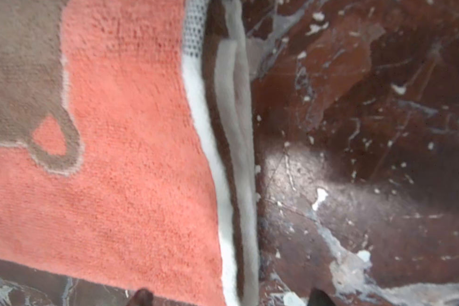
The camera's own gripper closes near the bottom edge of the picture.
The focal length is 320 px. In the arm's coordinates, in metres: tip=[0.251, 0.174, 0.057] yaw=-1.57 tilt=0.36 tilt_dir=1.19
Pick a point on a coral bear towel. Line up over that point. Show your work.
Coral bear towel: pixel (30, 122)
Going straight down, the gripper lands at: (245, 247)
Gap right in the picture ≈ -0.097 m
Gap up in the picture ≈ 0.034 m
Picture right, in the arm's axes = (cos(yaw), sin(yaw)) = (cos(-1.57), sin(-1.57)) = (0.001, -1.000)
Picture up, in the arm's axes = (-sin(yaw), cos(yaw)) = (1.000, 0.001)
Move = gap right × picture right + gap up × picture up = -0.097 × (0.001, -1.000) + 0.034 × (1.000, 0.001) = (0.034, 0.097) m
Target = tip + move = (0.251, 0.174) + (0.034, 0.097) = (0.285, 0.271) m
Distance to move = √(0.034² + 0.097²) = 0.103 m
Lined up to begin with (within 0.02 m)? 0.103 ≥ 0.02, so no
